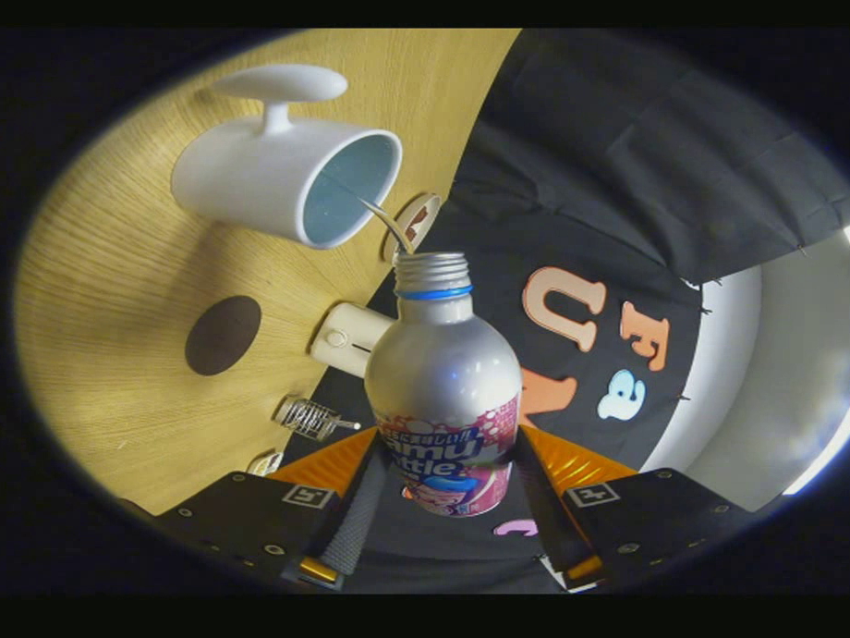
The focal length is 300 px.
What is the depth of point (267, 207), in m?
0.10
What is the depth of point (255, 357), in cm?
29.1
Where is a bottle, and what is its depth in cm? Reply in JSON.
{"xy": [441, 370], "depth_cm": 10.2}
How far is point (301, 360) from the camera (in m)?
0.45
